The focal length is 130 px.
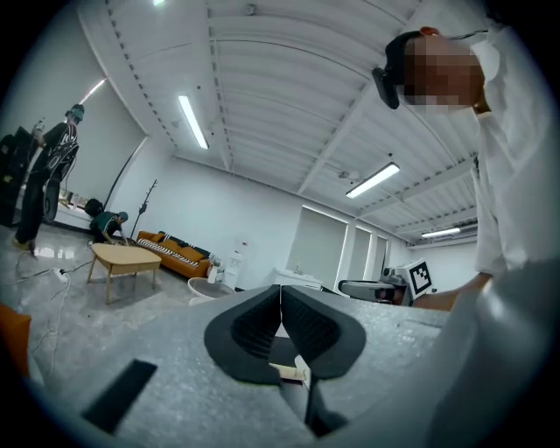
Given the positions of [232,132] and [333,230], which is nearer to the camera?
[232,132]

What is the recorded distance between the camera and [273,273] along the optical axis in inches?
121.44

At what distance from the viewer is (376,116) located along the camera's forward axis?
1205mm

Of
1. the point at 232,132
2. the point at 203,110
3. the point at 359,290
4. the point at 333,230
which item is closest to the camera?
the point at 359,290

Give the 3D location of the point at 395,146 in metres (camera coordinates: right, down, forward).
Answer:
(1.727, -1.124, 1.456)

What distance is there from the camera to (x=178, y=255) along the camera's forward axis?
2.388 meters

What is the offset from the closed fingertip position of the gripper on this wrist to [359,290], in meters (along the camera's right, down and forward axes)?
(0.150, 0.085, 0.115)

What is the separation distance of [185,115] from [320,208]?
4.100 m

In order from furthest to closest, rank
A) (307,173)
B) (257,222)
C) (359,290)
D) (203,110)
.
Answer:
(257,222) → (307,173) → (203,110) → (359,290)

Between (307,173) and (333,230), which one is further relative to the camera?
(333,230)

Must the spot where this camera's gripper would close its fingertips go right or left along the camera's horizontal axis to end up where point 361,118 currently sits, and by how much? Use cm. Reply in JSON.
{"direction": "right", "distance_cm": 107.1}

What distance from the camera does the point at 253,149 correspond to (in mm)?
2587

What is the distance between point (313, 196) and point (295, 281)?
223.4 centimetres

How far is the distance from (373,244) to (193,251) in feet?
17.118

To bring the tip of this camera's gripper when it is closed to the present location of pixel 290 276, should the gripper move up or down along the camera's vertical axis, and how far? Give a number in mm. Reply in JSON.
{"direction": "down", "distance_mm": 1102}

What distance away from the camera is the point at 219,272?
7.882 feet

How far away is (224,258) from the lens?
3040 millimetres

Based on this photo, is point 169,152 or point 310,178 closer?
point 310,178

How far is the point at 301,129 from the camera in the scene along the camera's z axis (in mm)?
1841

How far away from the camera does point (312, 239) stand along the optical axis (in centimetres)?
359.2

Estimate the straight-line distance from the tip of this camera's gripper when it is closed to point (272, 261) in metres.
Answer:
3.284

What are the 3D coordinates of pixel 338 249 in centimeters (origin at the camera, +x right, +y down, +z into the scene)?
(172.8, 86.0, 371.2)

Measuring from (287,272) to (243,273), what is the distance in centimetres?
108.7

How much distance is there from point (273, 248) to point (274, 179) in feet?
5.985

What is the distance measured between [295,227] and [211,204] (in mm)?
2325

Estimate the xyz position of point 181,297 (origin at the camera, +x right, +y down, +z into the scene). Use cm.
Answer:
(-150.8, 116.6, 158.1)

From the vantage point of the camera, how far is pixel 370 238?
13.056 feet
